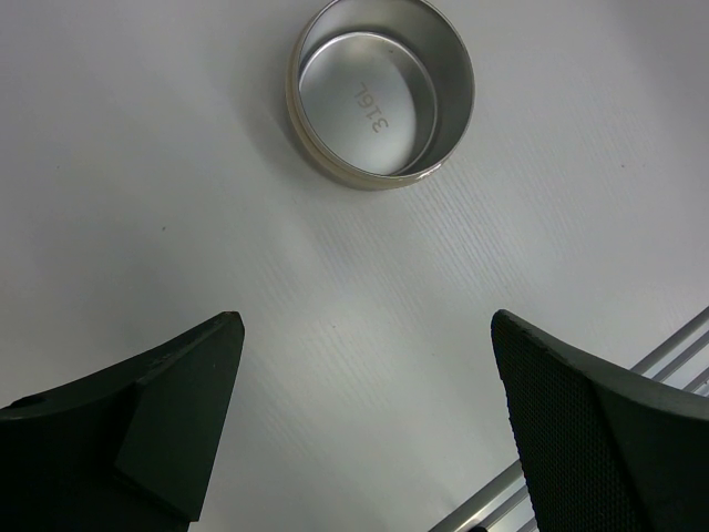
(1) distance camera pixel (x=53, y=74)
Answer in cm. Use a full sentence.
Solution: The distance between the lens and pixel (x=53, y=74) is 25.6 centimeters.
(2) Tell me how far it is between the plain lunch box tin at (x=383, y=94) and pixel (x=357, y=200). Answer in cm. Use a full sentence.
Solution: Taking depth into account, the plain lunch box tin at (x=383, y=94) and pixel (x=357, y=200) are 7.5 centimeters apart.
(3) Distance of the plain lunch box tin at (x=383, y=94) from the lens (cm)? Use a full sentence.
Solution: The distance between the lens and the plain lunch box tin at (x=383, y=94) is 29.9 centimeters.
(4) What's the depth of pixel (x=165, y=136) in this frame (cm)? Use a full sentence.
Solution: Measured from the camera, pixel (x=165, y=136) is 27.3 centimeters away.
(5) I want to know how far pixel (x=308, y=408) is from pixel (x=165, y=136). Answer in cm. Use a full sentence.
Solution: The Euclidean distance from pixel (x=308, y=408) to pixel (x=165, y=136) measures 20.5 centimeters.
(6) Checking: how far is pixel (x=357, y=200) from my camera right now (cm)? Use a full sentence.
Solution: Pixel (x=357, y=200) is at a depth of 30.4 centimeters.
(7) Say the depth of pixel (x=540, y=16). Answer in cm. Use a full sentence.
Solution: The picture puts pixel (x=540, y=16) at a depth of 32.6 centimeters.
